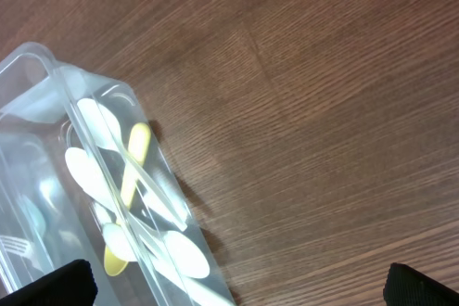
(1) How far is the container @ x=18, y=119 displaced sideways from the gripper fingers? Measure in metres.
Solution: 0.219 m left
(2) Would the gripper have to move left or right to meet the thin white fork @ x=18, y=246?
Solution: left
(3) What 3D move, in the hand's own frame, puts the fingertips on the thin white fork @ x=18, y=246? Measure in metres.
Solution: 0.282 m left / 0.178 m down / 0.227 m forward
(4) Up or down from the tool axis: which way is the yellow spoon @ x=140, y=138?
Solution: down
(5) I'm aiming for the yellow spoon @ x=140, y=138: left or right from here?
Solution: left
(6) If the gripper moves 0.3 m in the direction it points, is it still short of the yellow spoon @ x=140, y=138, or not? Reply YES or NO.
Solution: NO
